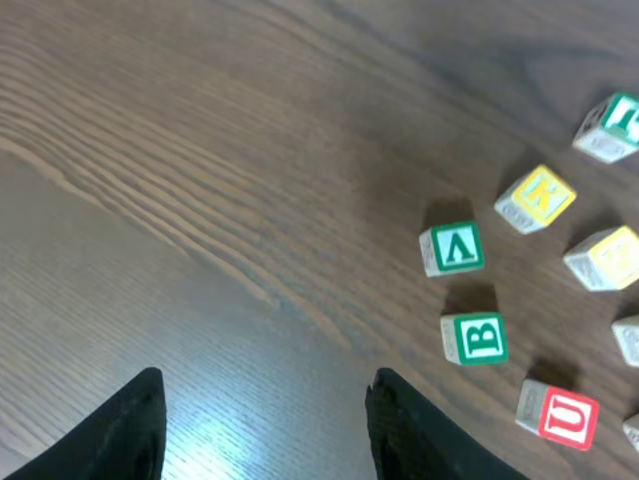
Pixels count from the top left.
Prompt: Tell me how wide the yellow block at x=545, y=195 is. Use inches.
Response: 1.2 inches

